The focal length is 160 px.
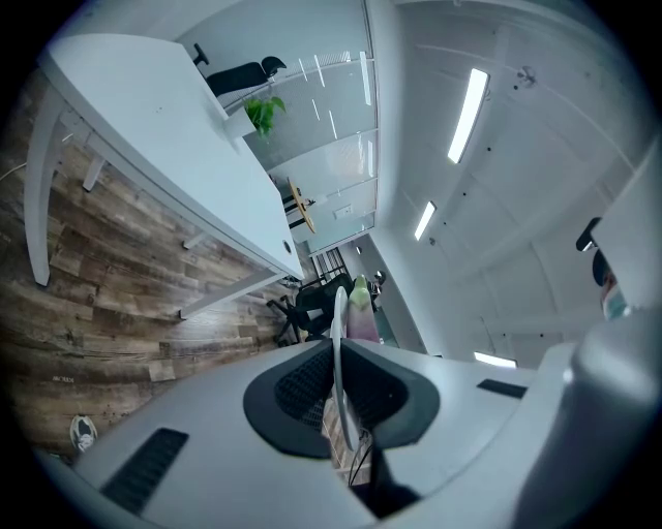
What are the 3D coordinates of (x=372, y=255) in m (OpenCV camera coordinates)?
(1.211, -0.262, 4.685)

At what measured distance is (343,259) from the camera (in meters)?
4.93

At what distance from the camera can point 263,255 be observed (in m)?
0.42

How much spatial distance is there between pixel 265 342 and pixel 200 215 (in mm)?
1430

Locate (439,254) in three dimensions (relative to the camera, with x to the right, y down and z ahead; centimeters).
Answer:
(272.7, -24.8, 358.8)

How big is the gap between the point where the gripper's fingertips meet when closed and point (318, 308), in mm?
1424

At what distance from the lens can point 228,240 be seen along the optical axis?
33.9cm

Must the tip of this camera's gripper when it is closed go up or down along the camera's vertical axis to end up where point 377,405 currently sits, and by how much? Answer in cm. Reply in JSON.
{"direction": "down", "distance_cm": 2.1}

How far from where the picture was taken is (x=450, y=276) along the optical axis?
3.44m

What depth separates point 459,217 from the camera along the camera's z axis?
2752mm

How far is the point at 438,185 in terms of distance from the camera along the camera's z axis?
2.66 metres

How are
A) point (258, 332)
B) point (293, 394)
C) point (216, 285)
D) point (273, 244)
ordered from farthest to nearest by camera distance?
point (258, 332), point (216, 285), point (273, 244), point (293, 394)

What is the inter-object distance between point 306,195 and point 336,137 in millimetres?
1182

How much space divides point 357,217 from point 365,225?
611 mm

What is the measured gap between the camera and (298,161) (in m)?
2.20

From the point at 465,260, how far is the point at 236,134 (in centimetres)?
422.3

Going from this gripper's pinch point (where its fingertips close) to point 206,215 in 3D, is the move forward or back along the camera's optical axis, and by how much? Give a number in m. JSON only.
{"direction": "forward", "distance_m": 0.130}

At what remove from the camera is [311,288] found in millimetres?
1605

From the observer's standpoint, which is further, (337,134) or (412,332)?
(412,332)

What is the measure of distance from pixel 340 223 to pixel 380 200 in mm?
1189

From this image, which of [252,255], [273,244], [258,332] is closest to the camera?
[252,255]

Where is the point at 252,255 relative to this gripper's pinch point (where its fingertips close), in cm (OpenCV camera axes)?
(-24.4, -7.9, 32.1)

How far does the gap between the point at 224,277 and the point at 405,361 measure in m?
1.45

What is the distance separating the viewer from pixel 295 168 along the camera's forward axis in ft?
7.51

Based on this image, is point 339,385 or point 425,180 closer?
point 339,385

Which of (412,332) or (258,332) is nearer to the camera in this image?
(258,332)

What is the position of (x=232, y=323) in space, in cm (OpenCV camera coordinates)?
(-77.0, 45.7, 103.3)
